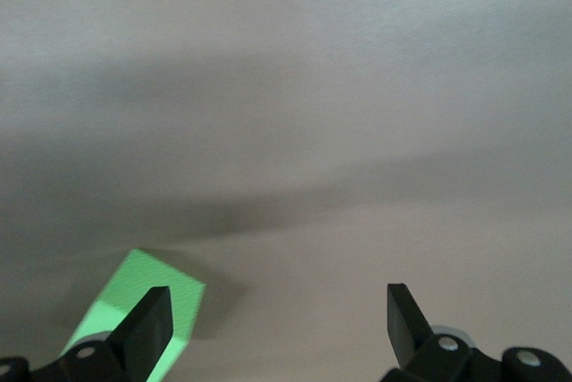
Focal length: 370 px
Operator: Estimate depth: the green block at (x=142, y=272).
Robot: 0.269 metres
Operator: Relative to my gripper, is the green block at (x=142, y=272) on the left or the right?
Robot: left
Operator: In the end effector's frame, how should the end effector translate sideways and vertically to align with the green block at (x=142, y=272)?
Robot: 0.108 metres to the left, 0.038 metres down
